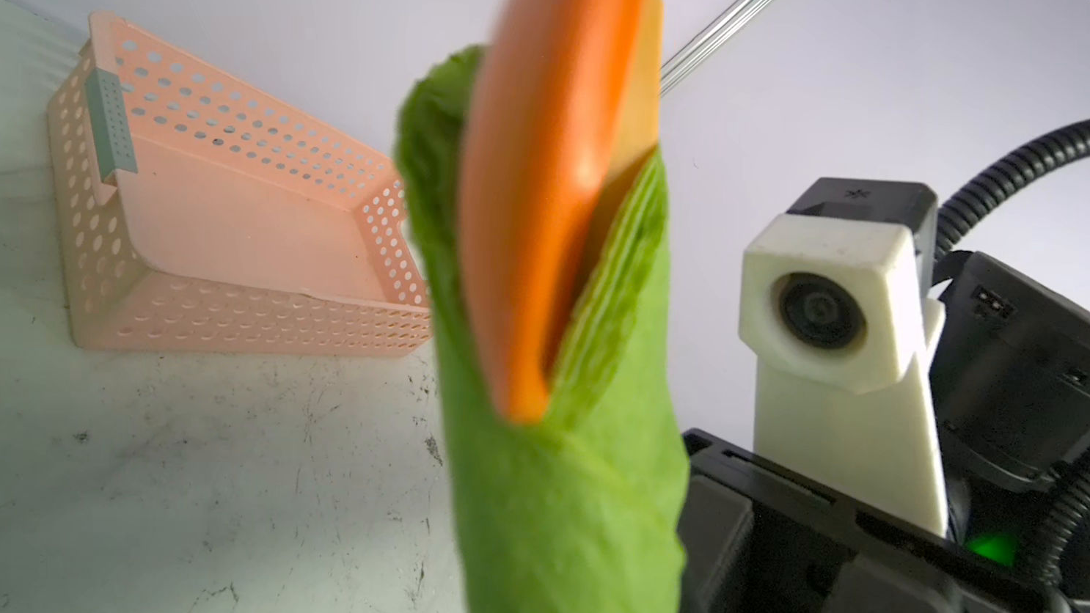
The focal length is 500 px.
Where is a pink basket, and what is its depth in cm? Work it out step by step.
Pixel: (230, 215)
Edges: (235, 351), (242, 82)
Span in pixels = √((242 - 235)² + (351 - 82)²) = 269 px
Physical span ≈ 21.6 cm
Distance = focal length · physical span / span in pixels = 500 · 21.6 / 269 = 40.1 cm
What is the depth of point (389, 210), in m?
0.570
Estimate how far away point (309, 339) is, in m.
0.392
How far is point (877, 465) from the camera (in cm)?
12.7
